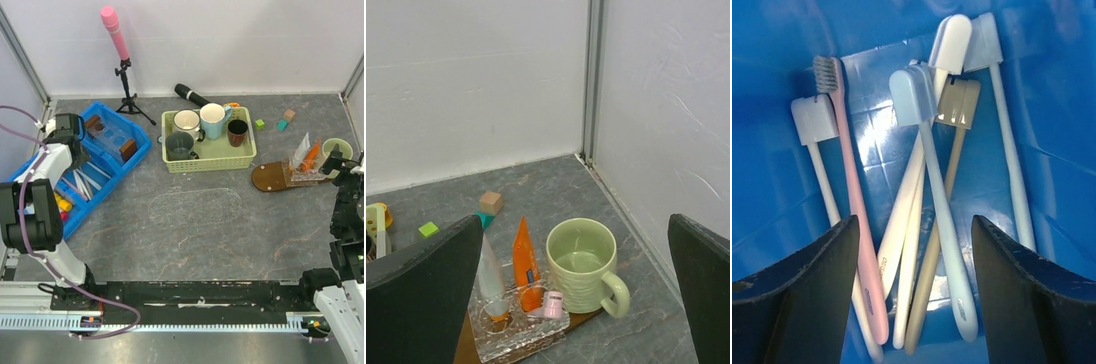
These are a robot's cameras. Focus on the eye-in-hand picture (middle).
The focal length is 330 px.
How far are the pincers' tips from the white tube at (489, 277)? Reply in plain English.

The white tube at (489, 277) sits 22.3 cm from the gripper's fingertips.

